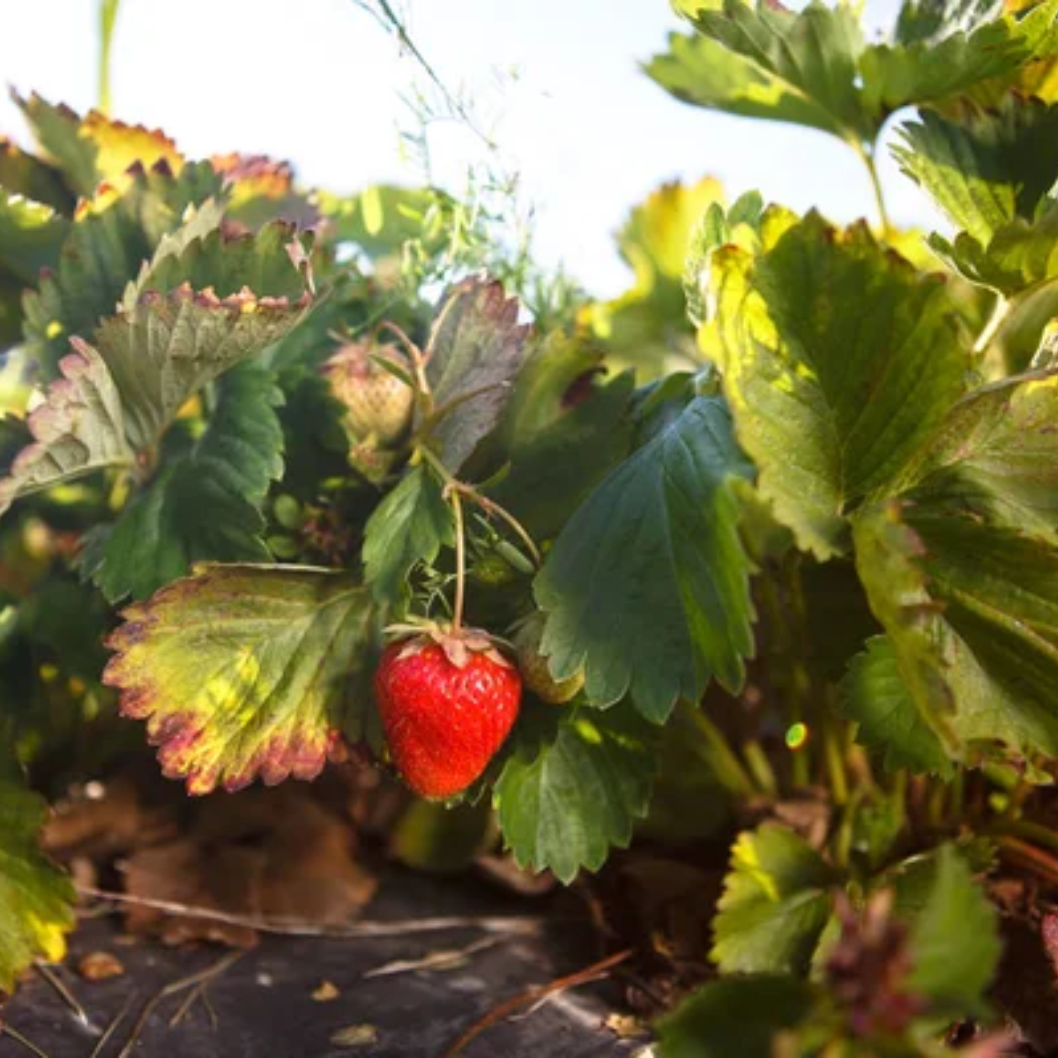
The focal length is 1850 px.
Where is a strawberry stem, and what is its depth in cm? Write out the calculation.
Location: (461, 556)
Edges: (456, 482), (458, 630)
Size in pixels = √((458 − 456)² + (630 − 482)²) = 148 px
Physical size ≈ 3.1 cm
Distance = focal length × physical size ÷ size in pixels = 1850 × 3.1 ÷ 148 = 38.8 cm
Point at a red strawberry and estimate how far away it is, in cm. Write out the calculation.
Location: (445, 707)
Edges: (437, 800), (453, 633)
Size in pixels = √((453 − 437)² + (800 − 633)²) = 168 px
Physical size ≈ 3.4 cm
Distance = focal length × physical size ÷ size in pixels = 1850 × 3.4 ÷ 168 = 37.4 cm
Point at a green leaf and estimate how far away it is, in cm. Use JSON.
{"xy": [99, 400], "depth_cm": 40.9}
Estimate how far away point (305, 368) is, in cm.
46.8
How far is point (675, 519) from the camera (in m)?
0.368
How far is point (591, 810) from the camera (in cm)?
41.1
